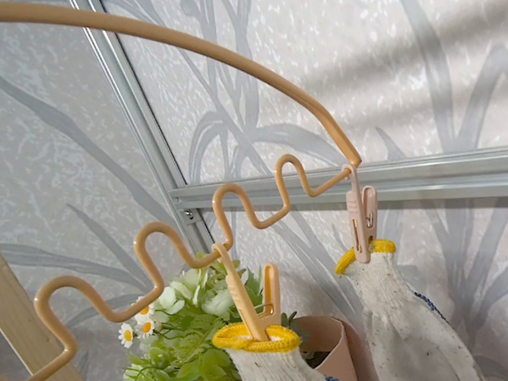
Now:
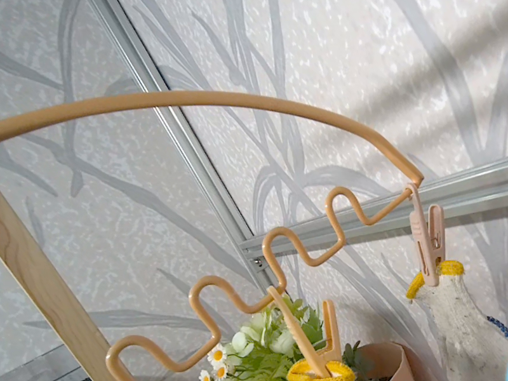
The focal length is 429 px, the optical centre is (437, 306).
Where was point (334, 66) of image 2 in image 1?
[307, 20]
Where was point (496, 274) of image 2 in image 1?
[450, 262]
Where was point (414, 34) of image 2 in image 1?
[400, 6]
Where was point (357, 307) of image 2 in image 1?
[297, 277]
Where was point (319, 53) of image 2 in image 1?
[292, 2]
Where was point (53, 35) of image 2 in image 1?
out of view
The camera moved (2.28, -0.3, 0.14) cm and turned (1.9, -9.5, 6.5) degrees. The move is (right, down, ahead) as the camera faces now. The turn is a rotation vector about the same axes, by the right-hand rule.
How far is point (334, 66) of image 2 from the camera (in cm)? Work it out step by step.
Match in image 1: (307, 20)
Lens distortion: small, but non-square pixels can throw off triangulation
Depth by eye ≈ 44.4 cm
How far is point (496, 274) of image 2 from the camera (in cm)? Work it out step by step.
Match in image 1: (450, 262)
Lens distortion: small
Corrected for the turn = (450, 262) rotated by (-1.9, 9.5, -6.5) degrees = (518, 270)
Parallax in x = 518 - 496 = 22 px
Pixels from centre = 518 - 437 = 81 px
Depth = (focal length · move right - pixels from centre · move ahead) / parallax = (429 · 2.28 - 81 · 0.14) / 22 = (978.12 - 11.34) / 22 = 966.78 / 22 = 43.9 cm
